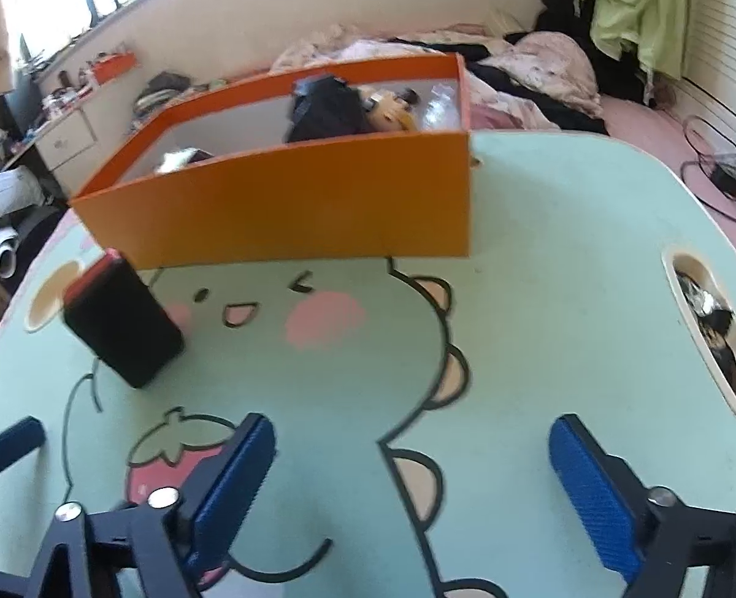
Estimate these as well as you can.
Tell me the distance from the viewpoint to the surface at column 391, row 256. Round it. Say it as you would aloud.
eighteen centimetres

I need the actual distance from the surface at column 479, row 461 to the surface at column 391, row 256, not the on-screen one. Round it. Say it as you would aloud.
eleven centimetres

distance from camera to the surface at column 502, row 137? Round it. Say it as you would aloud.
twenty-five centimetres

